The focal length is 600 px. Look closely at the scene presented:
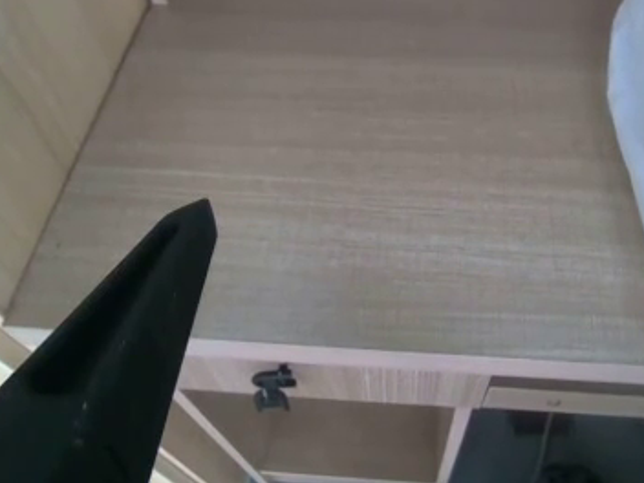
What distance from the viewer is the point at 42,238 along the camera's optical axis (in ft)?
1.40

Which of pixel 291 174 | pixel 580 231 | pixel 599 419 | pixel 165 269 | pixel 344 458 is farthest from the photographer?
pixel 599 419

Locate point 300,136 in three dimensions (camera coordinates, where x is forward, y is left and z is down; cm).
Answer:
(45.9, 1.5, -7.8)

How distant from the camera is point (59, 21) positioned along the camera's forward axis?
0.43 meters

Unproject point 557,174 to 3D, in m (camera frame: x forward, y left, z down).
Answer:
(0.420, -0.169, -0.048)

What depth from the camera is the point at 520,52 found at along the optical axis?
1.626 feet

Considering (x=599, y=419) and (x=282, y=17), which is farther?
(x=599, y=419)

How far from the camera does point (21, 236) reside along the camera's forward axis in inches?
16.12

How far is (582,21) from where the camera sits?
20.14 inches

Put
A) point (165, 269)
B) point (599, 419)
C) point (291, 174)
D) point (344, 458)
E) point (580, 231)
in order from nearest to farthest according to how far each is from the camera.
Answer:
point (165, 269)
point (580, 231)
point (291, 174)
point (344, 458)
point (599, 419)

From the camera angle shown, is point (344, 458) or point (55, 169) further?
point (344, 458)

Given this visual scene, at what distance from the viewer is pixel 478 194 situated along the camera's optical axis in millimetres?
416

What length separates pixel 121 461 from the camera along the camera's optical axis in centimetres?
8.8

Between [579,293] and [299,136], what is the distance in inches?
9.02

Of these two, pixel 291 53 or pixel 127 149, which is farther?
pixel 291 53

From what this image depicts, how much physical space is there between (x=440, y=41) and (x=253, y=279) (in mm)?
268

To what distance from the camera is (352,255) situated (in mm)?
397

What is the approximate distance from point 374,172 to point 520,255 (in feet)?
0.39

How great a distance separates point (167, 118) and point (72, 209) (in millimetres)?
99

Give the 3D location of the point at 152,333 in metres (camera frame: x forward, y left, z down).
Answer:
(0.098, 0.026, 0.015)

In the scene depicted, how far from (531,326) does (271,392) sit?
0.18 meters

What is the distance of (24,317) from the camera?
0.40 meters

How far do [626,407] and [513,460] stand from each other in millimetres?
573
